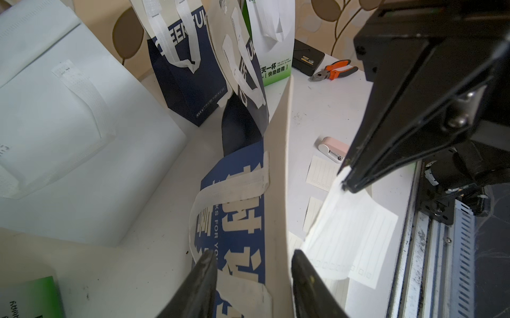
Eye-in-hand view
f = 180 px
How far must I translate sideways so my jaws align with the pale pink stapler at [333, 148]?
17.8 cm to the right
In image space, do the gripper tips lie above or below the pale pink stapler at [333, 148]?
below
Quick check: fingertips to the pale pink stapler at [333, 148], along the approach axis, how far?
30.3 cm
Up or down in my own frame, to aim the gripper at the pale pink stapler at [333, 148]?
down
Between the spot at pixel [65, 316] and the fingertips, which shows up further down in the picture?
the spot at pixel [65, 316]
